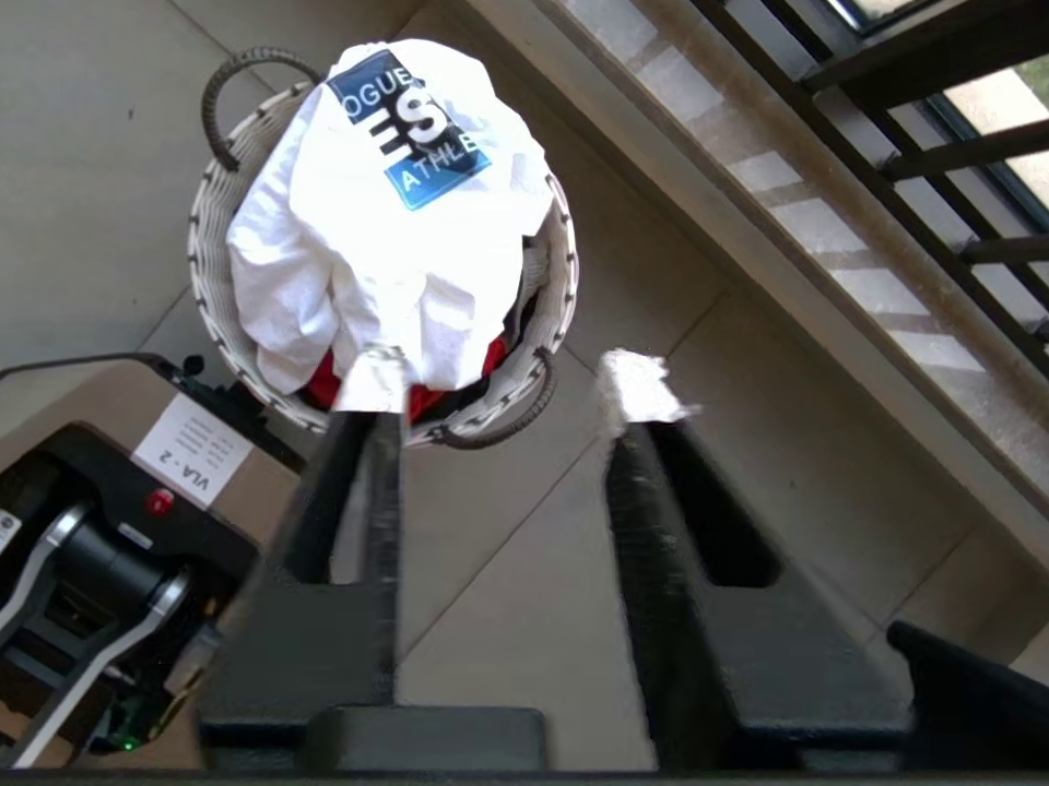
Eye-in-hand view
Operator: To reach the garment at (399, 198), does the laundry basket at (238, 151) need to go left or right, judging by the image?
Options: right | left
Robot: right
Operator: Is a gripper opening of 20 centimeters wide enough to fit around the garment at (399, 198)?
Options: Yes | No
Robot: No
